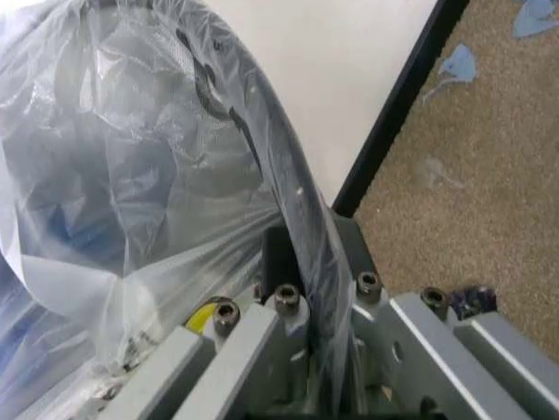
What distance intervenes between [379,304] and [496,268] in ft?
1.199

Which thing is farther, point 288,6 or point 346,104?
point 346,104

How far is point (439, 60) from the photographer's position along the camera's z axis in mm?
468

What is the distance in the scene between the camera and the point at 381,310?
83 millimetres

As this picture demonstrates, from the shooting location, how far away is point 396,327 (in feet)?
0.250

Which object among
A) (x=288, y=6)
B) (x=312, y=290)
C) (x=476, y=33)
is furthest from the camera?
(x=476, y=33)

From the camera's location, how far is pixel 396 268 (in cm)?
46.2

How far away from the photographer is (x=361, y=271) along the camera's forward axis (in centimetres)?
9.5

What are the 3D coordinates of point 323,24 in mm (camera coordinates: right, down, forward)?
(55, -174, 380)

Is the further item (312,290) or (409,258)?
(409,258)

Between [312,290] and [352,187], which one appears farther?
[352,187]

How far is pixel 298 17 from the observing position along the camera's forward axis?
0.362 meters

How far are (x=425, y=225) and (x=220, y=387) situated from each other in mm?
441

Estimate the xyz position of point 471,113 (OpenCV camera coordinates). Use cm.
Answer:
(26.5, -9.9, 42.2)

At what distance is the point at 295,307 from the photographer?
0.086 m

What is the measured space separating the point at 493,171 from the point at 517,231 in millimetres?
64

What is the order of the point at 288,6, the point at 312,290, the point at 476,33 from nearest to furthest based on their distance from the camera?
the point at 312,290 → the point at 288,6 → the point at 476,33

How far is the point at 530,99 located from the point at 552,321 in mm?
197

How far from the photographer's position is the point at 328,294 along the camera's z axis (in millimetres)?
91

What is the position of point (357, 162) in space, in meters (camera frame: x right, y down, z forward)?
(0.127, -0.058, 0.499)

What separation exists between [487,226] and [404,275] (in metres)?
0.118

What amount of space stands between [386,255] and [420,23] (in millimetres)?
263

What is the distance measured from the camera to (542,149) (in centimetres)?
35.6
